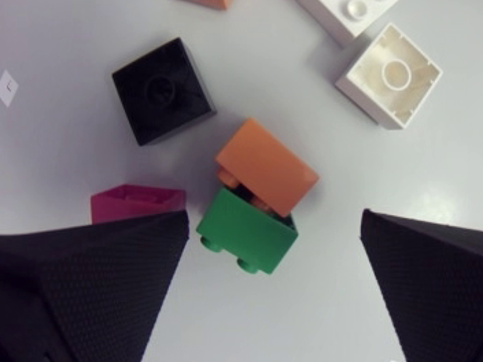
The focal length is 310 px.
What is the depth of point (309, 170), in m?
0.11
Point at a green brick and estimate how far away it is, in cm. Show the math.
Location: (247, 232)
Opposite edges: (206, 212), (283, 257)
Size in the image = √((283 - 206)² + (257 - 212)²) = 89 px
Actual size ≈ 3.1 cm
Distance from the camera = focal length × actual size / size in the image = 310 × 3.1 / 89 = 10.8 cm
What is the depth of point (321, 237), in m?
0.14
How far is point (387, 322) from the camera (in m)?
0.14
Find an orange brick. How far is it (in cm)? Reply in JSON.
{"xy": [268, 167], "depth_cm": 10.6}
